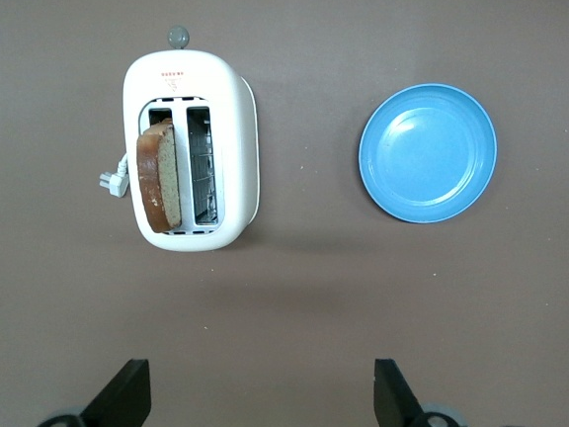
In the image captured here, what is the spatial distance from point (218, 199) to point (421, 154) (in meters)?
0.315

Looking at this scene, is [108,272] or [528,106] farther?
[108,272]

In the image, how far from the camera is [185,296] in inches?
24.39

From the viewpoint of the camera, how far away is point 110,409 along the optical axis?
0.116 meters

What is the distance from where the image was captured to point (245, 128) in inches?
17.89

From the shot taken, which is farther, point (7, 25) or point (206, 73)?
point (7, 25)

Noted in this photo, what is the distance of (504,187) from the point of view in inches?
22.71

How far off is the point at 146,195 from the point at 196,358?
38.3cm

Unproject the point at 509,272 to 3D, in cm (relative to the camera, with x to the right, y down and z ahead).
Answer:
(35.7, 9.3, 59.9)

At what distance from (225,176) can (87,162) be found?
291 millimetres

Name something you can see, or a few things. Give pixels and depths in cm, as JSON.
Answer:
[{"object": "toaster", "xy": [232, 155], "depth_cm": 42.2}]

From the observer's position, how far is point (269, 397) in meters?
0.646

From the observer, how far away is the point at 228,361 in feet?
2.089

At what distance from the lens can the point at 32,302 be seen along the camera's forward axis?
0.629 meters

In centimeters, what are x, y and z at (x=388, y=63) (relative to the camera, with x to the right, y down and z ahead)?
(15.0, -21.5, 55.2)

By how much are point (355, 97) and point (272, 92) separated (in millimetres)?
121

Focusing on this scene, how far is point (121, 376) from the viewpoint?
13.4 cm

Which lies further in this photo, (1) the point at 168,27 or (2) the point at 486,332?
(2) the point at 486,332
